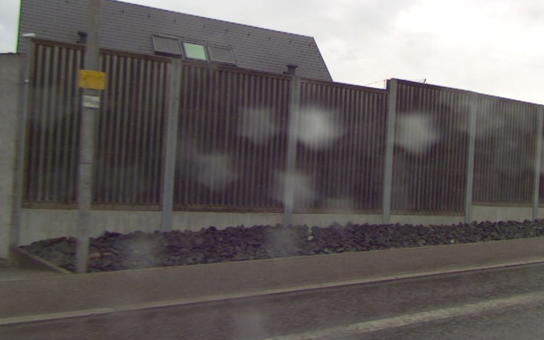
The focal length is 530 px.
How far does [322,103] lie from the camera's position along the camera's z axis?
33.8 feet

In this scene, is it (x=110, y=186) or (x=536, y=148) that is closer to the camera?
(x=110, y=186)

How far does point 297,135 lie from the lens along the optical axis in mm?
10038

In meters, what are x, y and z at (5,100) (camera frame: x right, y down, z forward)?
(-3.97, -1.00, 8.04)

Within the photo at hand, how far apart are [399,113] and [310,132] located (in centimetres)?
223

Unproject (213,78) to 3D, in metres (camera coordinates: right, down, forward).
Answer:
(-1.02, -1.55, 9.31)

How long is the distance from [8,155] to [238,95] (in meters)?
3.80

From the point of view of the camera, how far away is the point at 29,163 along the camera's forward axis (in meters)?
8.16

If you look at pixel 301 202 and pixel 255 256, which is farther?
pixel 301 202

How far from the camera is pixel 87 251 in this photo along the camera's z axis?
693 centimetres

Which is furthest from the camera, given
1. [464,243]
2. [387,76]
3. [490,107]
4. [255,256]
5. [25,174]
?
[490,107]

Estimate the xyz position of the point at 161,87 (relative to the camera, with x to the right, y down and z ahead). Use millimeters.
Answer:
(-1844, -1336, 8949)

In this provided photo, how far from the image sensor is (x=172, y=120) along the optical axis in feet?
29.5

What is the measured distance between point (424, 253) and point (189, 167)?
4.19m

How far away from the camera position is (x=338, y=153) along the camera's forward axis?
412 inches

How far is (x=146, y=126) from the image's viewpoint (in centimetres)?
889

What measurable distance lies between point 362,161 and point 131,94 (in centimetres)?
471

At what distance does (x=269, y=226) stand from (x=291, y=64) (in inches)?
783

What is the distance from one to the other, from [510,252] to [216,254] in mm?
4986

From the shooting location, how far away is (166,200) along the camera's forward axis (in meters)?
9.03

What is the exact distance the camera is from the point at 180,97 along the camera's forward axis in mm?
9070

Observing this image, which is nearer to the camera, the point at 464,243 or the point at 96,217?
the point at 96,217

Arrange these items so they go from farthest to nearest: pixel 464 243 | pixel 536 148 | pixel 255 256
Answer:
1. pixel 536 148
2. pixel 464 243
3. pixel 255 256
